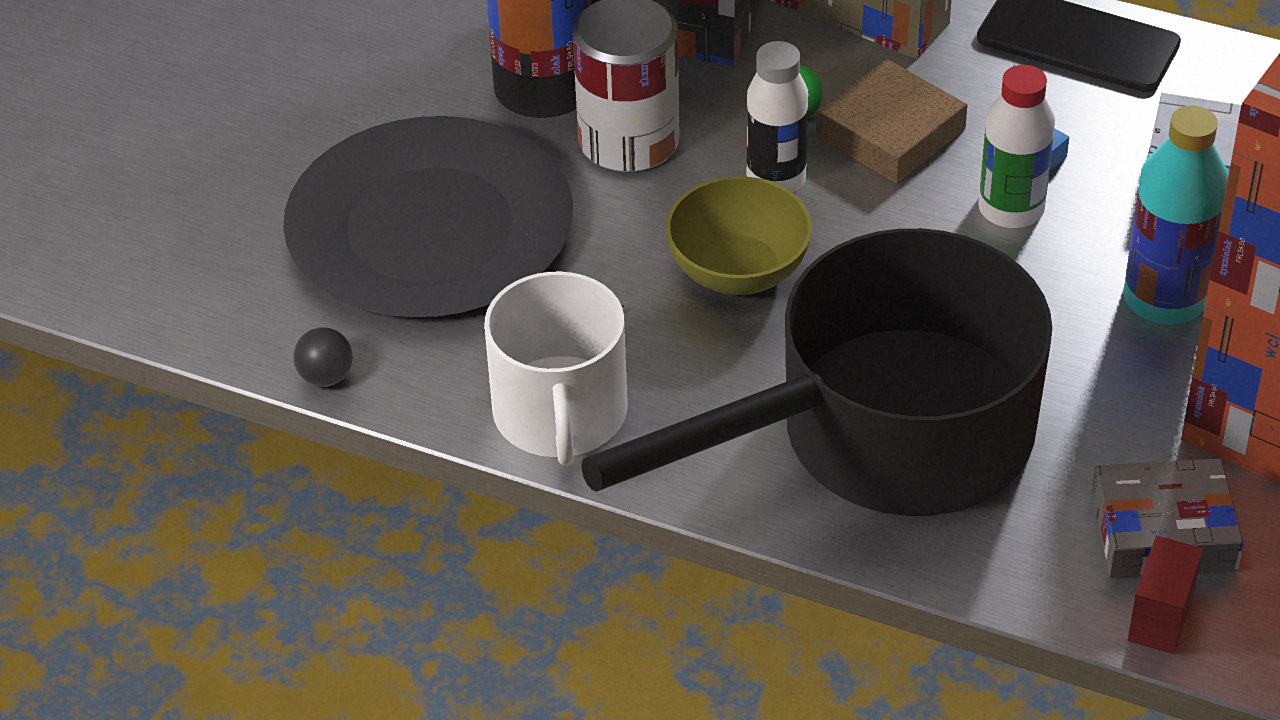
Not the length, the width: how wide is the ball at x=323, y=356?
About 4 cm.
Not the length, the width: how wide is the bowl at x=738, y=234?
About 10 cm.
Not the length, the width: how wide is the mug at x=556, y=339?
About 9 cm.
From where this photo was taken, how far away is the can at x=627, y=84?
About 193 cm.
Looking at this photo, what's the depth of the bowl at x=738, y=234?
About 194 cm.
